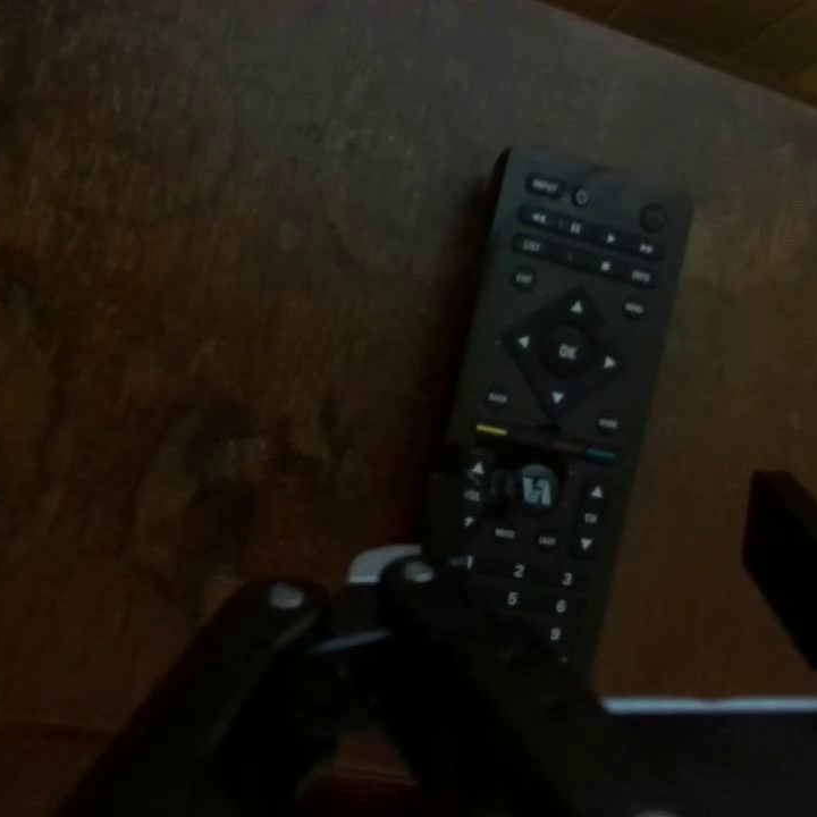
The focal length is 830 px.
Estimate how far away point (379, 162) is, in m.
0.23
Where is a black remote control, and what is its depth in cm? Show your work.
Pixel: (591, 228)
Opposite edges: (458, 387), (643, 428)
Apparent size = sqrt((643 - 458)^2 + (428 - 387)^2) = 189 px
True size ≈ 5.2 cm
Distance from the camera = focal length * true size / apparent size = 830 * 5.2 / 189 = 22.8 cm
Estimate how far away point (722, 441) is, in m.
0.26
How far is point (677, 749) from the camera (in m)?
0.09
